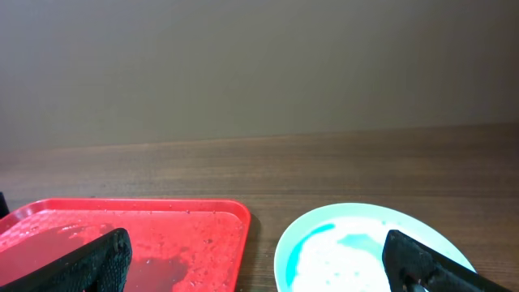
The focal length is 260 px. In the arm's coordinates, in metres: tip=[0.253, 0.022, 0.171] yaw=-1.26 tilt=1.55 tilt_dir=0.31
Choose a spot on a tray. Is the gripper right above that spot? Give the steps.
Tray: pixel (174, 235)
Spot straight below the gripper: below the image
Gap right in the image ≈ -0.132 m
Gap up in the image ≈ 0.197 m
Image right, in the arm's axes = (cos(yaw), sin(yaw)) = (cos(-1.26), sin(-1.26)) = (0.306, -0.952)
Image up, in the arm's axes = (-sin(yaw), cos(yaw)) = (0.952, 0.306)
Move = gap right * image right + gap up * image up = -0.132 * (0.306, -0.952) + 0.197 * (0.952, 0.306) = (0.147, 0.186) m
New position = tip + move = (0.253, 0.022) + (0.147, 0.186) = (0.400, 0.208) m
Length of the move = sqrt(0.147^2 + 0.186^2) = 0.237 m
Lined up (within 0.02 m)? 0.237 >= 0.02, so no
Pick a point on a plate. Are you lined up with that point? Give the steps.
Plate: pixel (364, 251)
Spot straight below the gripper: below the image
Gap right in the image ≈ 0.101 m
Gap up in the image ≈ 0.142 m
Image right, in the arm's axes = (cos(yaw), sin(yaw)) = (cos(-1.26), sin(-1.26)) = (0.306, -0.952)
Image up, in the arm's axes = (-sin(yaw), cos(yaw)) = (0.952, 0.306)
Move = gap right * image right + gap up * image up = 0.101 * (0.306, -0.952) + 0.142 * (0.952, 0.306) = (0.166, -0.053) m
New position = tip + move = (0.253, 0.022) + (0.166, -0.053) = (0.419, -0.031) m
Length of the move = sqrt(0.166^2 + (-0.053)^2) = 0.174 m
Lined up (within 0.02 m)? 0.174 >= 0.02, so no
